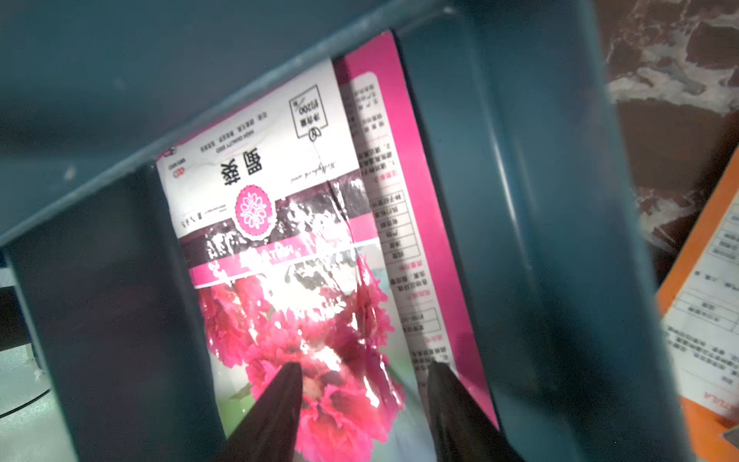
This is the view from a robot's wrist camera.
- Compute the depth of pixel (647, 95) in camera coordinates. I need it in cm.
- 14.4 cm
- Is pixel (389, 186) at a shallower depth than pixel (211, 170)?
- yes
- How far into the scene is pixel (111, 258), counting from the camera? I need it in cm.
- 12.1 cm
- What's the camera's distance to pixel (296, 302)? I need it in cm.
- 11.7 cm
